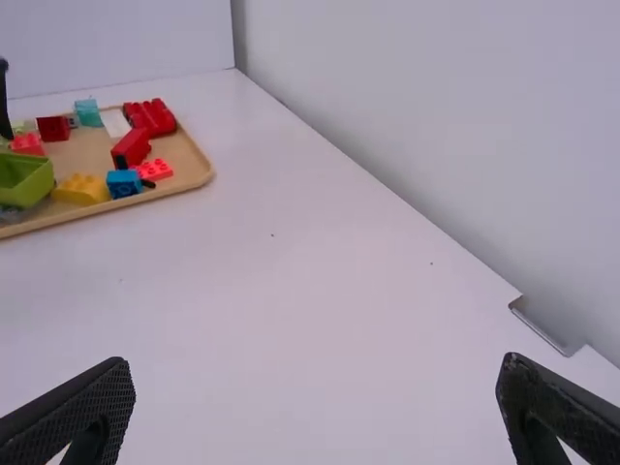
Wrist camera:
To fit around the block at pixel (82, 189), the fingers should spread 37mm.
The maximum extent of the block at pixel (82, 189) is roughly 57mm.
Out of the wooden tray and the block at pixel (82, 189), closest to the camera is the block.
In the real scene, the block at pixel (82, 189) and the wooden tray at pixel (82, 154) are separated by 122mm, point to point.
